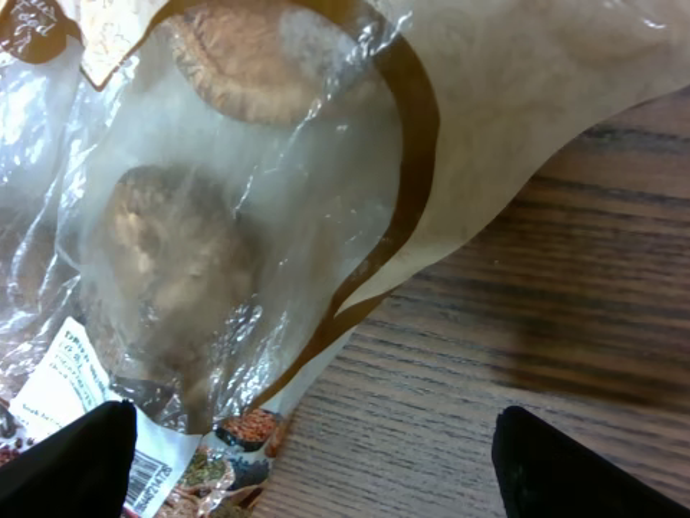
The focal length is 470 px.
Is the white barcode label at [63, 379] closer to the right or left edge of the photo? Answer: left
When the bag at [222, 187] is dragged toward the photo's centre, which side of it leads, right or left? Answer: right
